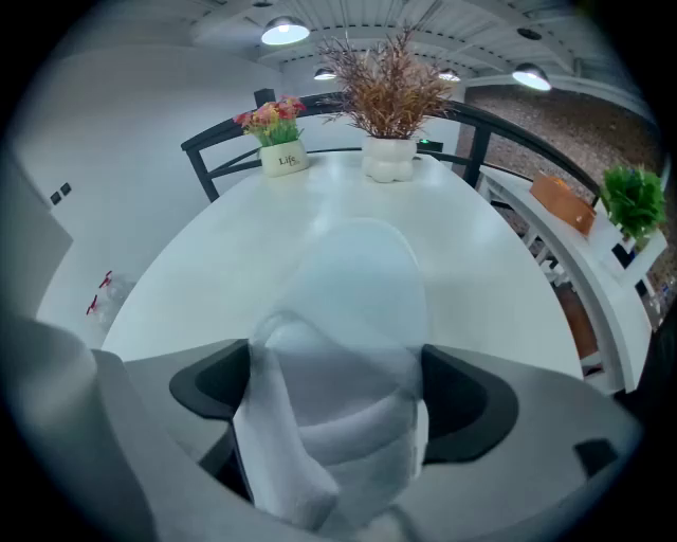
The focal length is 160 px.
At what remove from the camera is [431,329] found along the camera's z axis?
10.8cm

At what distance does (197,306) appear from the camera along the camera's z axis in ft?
0.52

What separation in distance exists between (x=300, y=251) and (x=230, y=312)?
0.347 ft

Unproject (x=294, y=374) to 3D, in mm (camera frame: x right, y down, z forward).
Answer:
(-27, 68, 90)

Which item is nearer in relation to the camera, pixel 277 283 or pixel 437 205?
pixel 277 283

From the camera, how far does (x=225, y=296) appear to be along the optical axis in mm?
161

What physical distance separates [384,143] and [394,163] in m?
0.04

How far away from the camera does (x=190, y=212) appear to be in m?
1.77

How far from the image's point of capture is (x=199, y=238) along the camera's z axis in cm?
26.6

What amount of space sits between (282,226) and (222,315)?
153 millimetres

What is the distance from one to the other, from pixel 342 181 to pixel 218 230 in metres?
0.28

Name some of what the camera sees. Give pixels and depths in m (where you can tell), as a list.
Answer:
- tabletop [201, 275]: 0.192 m
- slipper [354, 286]

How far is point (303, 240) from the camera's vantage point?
8.08 inches

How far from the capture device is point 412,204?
242 millimetres

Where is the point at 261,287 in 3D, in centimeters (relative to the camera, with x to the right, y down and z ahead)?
(-7.5, 1.9, 15.2)

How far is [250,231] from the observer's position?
244 mm

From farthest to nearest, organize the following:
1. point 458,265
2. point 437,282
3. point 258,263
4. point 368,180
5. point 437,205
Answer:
1. point 368,180
2. point 437,205
3. point 258,263
4. point 458,265
5. point 437,282

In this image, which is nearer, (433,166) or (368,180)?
(368,180)
